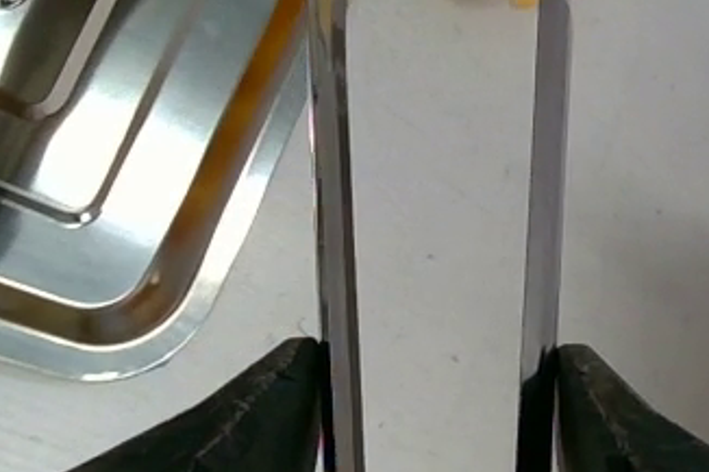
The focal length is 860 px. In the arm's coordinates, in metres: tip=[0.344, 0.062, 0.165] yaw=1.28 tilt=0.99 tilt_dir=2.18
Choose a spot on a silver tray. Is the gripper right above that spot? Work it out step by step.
Silver tray: at (44, 109)
Where the gripper would land: (112, 260)
Gap right in the image ≈ -0.015 m
Gap up in the image ≈ 0.044 m
Image right, in the arm's axes = (cos(yaw), sin(yaw)) = (cos(1.28), sin(1.28)) = (0.287, 0.958)
Image up, in the arm's axes = (-sin(yaw), cos(yaw)) = (-0.958, 0.287)
Move = gap right × image right + gap up × image up = -0.015 × (0.287, 0.958) + 0.044 × (-0.958, 0.287) = (-0.046, -0.002) m
New position = tip + move = (0.344, 0.062) + (-0.046, -0.002) = (0.298, 0.060) m
Distance to move = √((-0.046)² + (-0.002)²) = 0.046 m
Lined up (within 0.02 m)? 0.046 ≥ 0.02, so no
